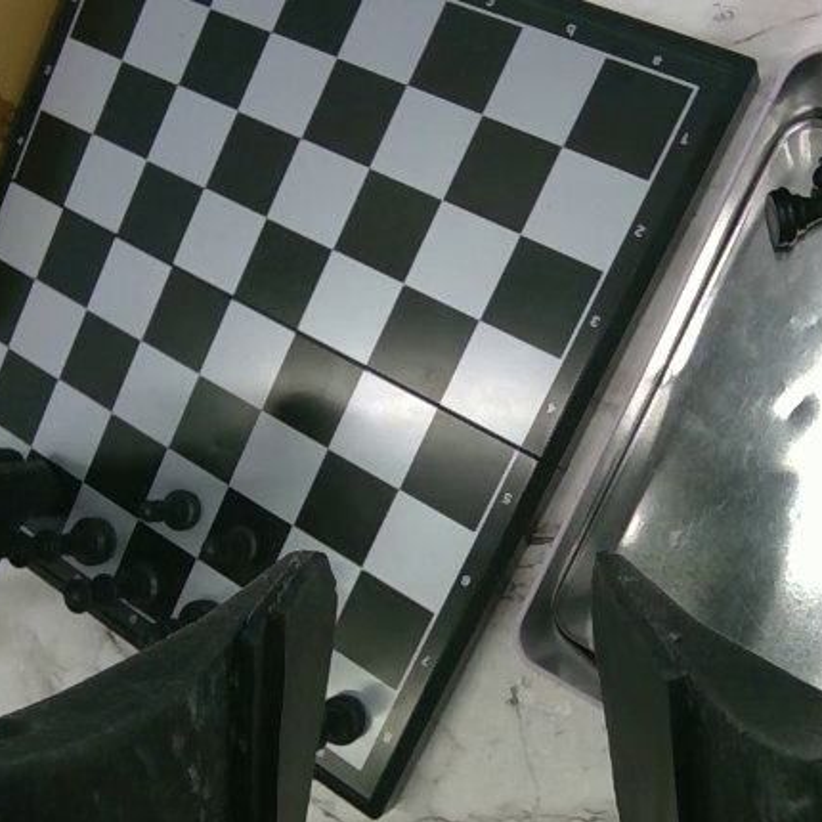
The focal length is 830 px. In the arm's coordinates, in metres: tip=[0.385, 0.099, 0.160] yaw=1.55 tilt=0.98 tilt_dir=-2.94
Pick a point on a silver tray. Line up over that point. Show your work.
Silver tray: pixel (773, 478)
Spot straight below the gripper: (605, 547)
Error right in the picture ≈ 0.055 m
Error up in the picture ≈ 0.021 m
Picture right, in the arm's axes = (cos(yaw), sin(yaw)) = (cos(1.55), sin(1.55)) = (0.021, 1.000)
Picture up, in the arm's axes = (-sin(yaw), cos(yaw)) = (-1.000, 0.021)
Move = error right × picture right + error up × picture up = 0.055 × (0.021, 1.000) + 0.021 × (-1.000, 0.021) = (-0.020, 0.055) m
Goal = tip + move = (0.385, 0.099) + (-0.020, 0.055) = (0.365, 0.154) m
Distance to move = √((-0.020)² + 0.055²) = 0.059 m
Already lined up (within 0.02 m)? 0.059 ≥ 0.02, so no
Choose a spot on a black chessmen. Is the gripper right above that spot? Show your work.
Black chessmen: pixel (796, 211)
Spot straight below the gripper: (605, 547)
Error right in the picture ≈ 0.064 m
Error up in the picture ≈ 0.102 m
Picture right, in the arm's axes = (cos(yaw), sin(yaw)) = (cos(1.55), sin(1.55)) = (0.021, 1.000)
Picture up, in the arm's axes = (-sin(yaw), cos(yaw)) = (-1.000, 0.021)
Move = error right × picture right + error up × picture up = 0.064 × (0.021, 1.000) + 0.102 × (-1.000, 0.021) = (-0.101, 0.066) m
Goal = tip + move = (0.385, 0.099) + (-0.101, 0.066) = (0.284, 0.165) m
Distance to move = √((-0.101)² + 0.066²) = 0.121 m
Lined up (within 0.02 m)? 0.121 ≥ 0.02, so no
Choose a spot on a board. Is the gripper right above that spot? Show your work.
Board: pixel (339, 199)
Spot straight below the gripper: (605, 547)
Error right in the picture ≈ -0.091 m
Error up in the picture ≈ 0.125 m
Picture right, in the arm's axes = (cos(yaw), sin(yaw)) = (cos(1.55), sin(1.55)) = (0.021, 1.000)
Picture up, in the arm's axes = (-sin(yaw), cos(yaw)) = (-1.000, 0.021)
Move = error right × picture right + error up × picture up = -0.091 × (0.021, 1.000) + 0.125 × (-1.000, 0.021) = (-0.127, -0.088) m
Goal = tip + move = (0.385, 0.099) + (-0.127, -0.088) = (0.258, 0.011) m
Distance to move = √((-0.127)² + (-0.088)²) = 0.155 m
Lined up (within 0.02 m)? 0.155 ≥ 0.02, so no
